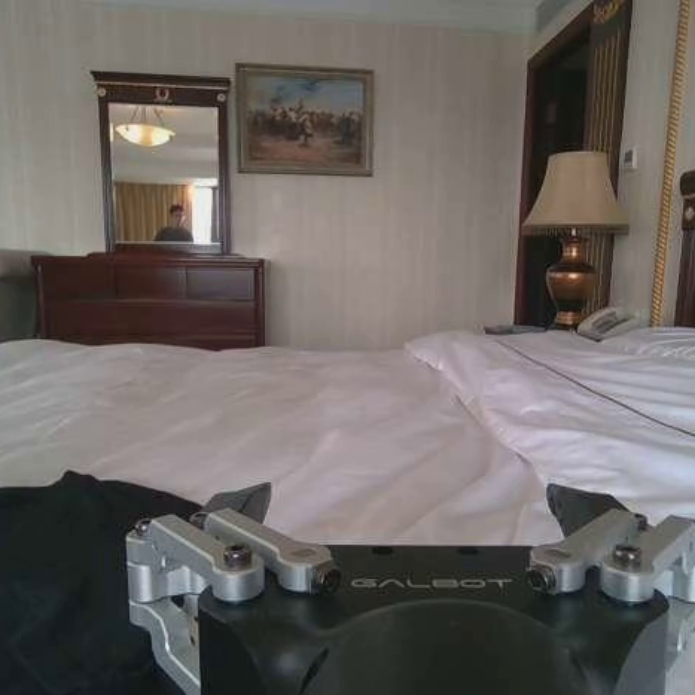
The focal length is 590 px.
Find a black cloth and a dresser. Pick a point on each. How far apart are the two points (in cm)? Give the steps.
Black cloth: at (51, 643), depth ≈ 37.3 cm
Dresser: at (100, 298), depth ≈ 301.2 cm
Difference across the image ≈ 135.4 cm
Depth difference = 301.2 - 37.3 = 263.9 cm
Total distance = √(difference across the image² + depth difference²) = √(135.4² + 263.9²) = 296.6 cm
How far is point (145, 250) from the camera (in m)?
3.414
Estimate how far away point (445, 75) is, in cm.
351.1
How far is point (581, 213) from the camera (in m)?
2.285
